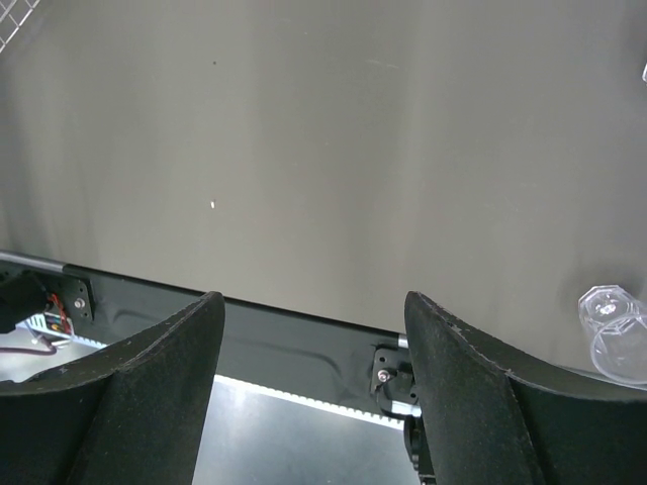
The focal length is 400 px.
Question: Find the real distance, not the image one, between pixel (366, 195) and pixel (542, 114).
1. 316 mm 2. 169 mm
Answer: 2

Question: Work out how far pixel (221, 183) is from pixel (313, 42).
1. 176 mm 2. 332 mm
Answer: 1

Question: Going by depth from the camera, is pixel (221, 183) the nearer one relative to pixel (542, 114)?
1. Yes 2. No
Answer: 2

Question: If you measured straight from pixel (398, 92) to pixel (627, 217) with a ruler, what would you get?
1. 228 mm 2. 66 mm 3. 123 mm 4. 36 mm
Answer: 1

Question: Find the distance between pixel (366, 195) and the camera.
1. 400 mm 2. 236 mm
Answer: 1

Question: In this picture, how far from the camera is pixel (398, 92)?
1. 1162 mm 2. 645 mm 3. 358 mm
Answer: 3

